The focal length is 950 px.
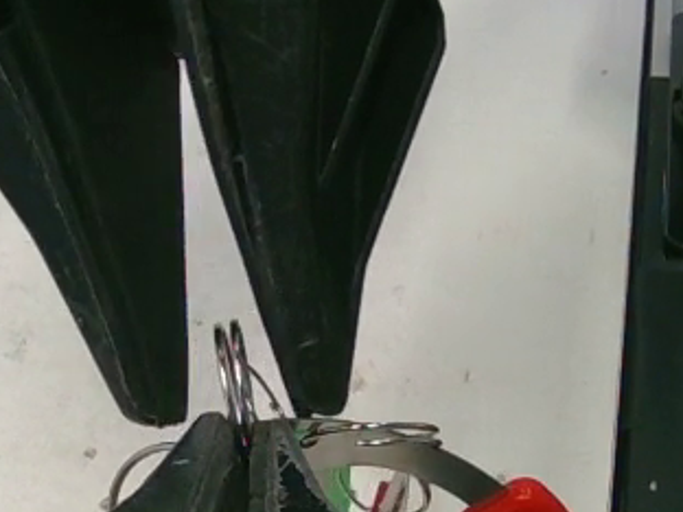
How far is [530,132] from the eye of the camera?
48.9 cm

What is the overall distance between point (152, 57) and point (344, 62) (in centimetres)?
4.1

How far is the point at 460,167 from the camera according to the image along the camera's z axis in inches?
18.67

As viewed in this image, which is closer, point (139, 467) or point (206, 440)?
point (206, 440)

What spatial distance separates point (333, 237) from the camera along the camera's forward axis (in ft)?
0.502

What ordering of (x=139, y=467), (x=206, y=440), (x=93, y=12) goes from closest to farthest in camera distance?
(x=206, y=440) → (x=93, y=12) → (x=139, y=467)

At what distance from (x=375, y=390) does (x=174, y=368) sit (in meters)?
0.207

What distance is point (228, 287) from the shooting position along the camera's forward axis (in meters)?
0.424

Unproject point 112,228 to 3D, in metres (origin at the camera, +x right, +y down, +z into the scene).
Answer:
(-0.038, -0.004, 0.157)

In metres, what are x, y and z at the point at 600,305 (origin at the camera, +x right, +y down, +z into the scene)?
(0.105, 0.021, 0.394)

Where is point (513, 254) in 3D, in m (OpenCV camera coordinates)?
(0.074, 0.000, 0.422)

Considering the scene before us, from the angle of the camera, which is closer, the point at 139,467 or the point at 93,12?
the point at 93,12

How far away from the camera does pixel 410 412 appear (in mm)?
361

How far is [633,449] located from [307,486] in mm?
258

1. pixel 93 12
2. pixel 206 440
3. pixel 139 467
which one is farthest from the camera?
pixel 139 467

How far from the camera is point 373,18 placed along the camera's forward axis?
164 millimetres

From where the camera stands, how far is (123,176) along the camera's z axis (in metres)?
0.163

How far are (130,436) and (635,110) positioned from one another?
0.300 m

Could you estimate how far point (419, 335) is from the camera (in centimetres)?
39.1

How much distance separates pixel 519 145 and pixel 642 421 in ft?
0.583

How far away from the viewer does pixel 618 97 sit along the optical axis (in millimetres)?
504

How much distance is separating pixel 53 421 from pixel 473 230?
203 millimetres
